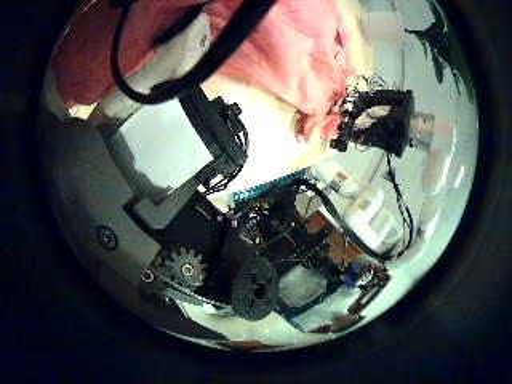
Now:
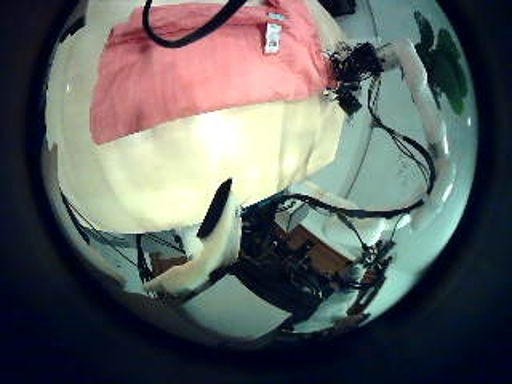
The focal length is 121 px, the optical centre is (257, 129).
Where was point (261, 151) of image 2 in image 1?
[283, 120]
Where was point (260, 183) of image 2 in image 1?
[280, 157]
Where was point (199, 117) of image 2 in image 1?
[215, 78]
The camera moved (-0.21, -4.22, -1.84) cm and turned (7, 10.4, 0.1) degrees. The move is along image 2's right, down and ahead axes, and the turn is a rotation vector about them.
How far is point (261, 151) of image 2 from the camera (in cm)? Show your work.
In image 1: (283, 120)
Lens distortion: small
Corrected for the turn = (283, 120) rotated by (-7, -10.4, -0.1) degrees = (261, 135)
Parallax in y = 135 - 151 = -16 px
Pixels from centre = 135 - 129 = 6 px
Depth = (focal length * move down - pixels from centre * move ahead) / parallax = (121 * (-4.22) - 6 * (-1.84)) / (-16) = (-510.62 - (-11.04)) / (-16) = -499.58 / (-16) = 31.2 cm
